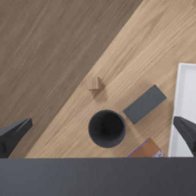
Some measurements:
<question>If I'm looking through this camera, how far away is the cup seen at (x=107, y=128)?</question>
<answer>The depth of the cup seen at (x=107, y=128) is 442 mm.</answer>
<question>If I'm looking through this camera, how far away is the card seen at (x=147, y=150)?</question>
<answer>The depth of the card seen at (x=147, y=150) is 417 mm.</answer>
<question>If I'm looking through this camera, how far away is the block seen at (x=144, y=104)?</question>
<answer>The depth of the block seen at (x=144, y=104) is 388 mm.</answer>
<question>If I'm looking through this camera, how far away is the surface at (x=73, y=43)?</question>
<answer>The depth of the surface at (x=73, y=43) is 1251 mm.</answer>
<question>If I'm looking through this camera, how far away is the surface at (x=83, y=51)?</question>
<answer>The depth of the surface at (x=83, y=51) is 1231 mm.</answer>
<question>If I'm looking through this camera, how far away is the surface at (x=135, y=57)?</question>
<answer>The depth of the surface at (x=135, y=57) is 432 mm.</answer>
